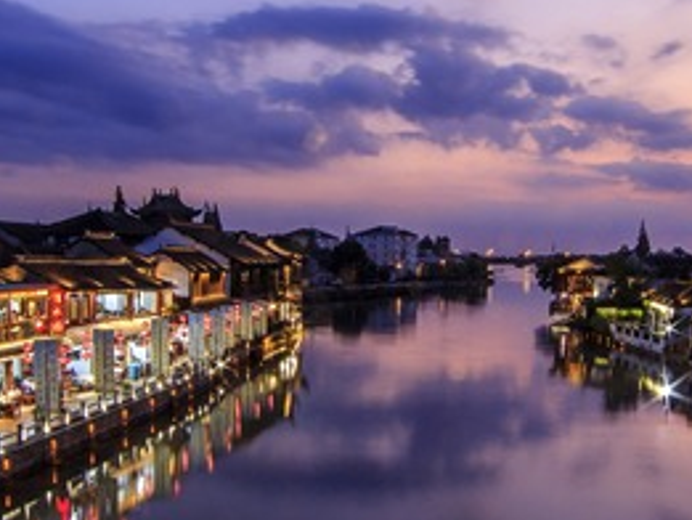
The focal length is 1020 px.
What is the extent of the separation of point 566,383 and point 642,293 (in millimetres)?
26558

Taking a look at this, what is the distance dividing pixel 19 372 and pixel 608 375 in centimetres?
2799

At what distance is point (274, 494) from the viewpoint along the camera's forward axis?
79.1ft

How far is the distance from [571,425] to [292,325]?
35237 millimetres

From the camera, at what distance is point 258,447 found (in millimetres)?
30237

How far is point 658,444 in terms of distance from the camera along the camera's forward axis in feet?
99.9

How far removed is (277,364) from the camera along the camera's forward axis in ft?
170

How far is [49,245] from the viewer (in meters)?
56.8

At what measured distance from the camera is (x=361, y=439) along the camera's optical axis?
31.7 metres

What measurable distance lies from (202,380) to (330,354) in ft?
55.8

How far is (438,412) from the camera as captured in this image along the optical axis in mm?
36844

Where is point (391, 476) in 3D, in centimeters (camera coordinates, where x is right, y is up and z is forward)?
(120, -571, 2634)

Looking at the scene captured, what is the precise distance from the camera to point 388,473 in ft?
87.5

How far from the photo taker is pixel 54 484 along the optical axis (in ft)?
80.2

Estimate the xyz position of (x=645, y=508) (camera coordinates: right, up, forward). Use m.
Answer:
(6.86, -5.68, 22.55)

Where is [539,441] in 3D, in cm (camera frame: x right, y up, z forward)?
(605, -569, 3114)

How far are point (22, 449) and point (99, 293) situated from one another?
46.4 feet
